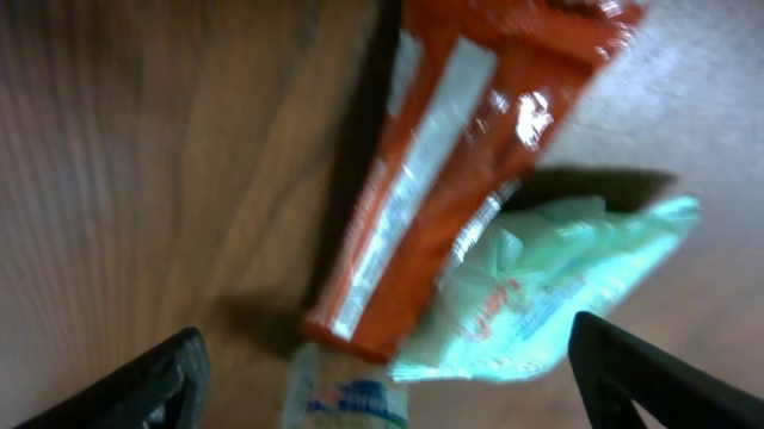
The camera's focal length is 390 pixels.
What planar nudge makes the fingers point straight at the teal packet @ x=561, y=256?
Right 6.0 cm; up 0.5 cm.
What is the forward (approach-axis) distance from the jaw tips to the teal packet @ x=561, y=256?
3.8 cm.
